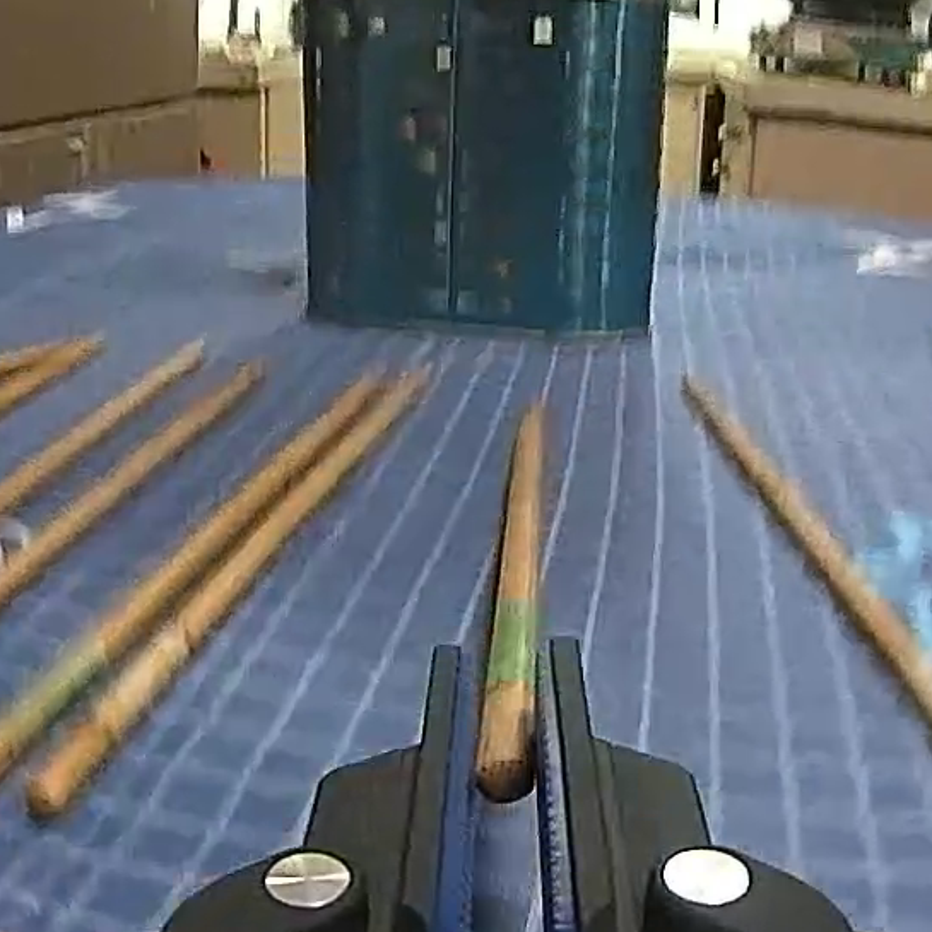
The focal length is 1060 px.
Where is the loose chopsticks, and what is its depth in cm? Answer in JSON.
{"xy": [48, 546], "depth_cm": 23.5}
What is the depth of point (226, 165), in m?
1.779
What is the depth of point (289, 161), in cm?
185.6
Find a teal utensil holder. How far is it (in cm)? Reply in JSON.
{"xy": [481, 156], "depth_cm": 40.1}
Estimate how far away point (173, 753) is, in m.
0.172
